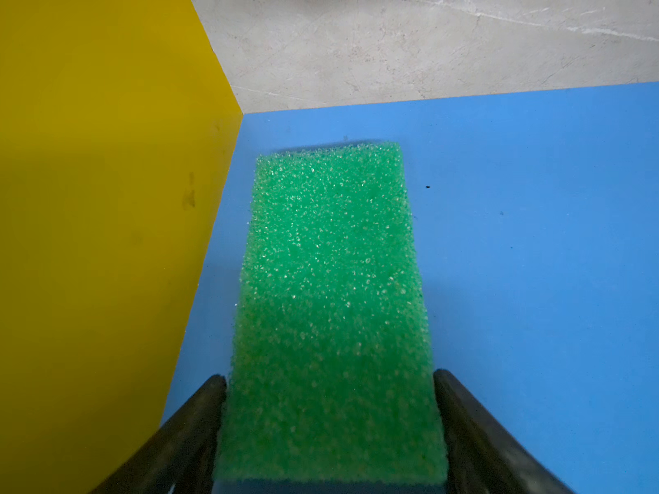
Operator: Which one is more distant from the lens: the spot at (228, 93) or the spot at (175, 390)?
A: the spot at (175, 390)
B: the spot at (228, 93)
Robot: B: the spot at (228, 93)
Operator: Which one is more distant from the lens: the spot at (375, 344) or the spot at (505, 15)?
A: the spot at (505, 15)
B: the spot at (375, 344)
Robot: A: the spot at (505, 15)
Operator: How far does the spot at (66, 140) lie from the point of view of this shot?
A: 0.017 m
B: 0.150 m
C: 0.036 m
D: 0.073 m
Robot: D: 0.073 m
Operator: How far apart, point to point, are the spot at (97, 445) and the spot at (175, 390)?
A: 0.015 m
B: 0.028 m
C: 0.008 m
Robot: B: 0.028 m
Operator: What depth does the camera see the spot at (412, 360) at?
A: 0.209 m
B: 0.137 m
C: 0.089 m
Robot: C: 0.089 m
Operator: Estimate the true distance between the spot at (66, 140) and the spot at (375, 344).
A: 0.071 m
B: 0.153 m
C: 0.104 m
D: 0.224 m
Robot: C: 0.104 m
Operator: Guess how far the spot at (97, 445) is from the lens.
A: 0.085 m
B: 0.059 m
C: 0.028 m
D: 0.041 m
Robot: A: 0.085 m
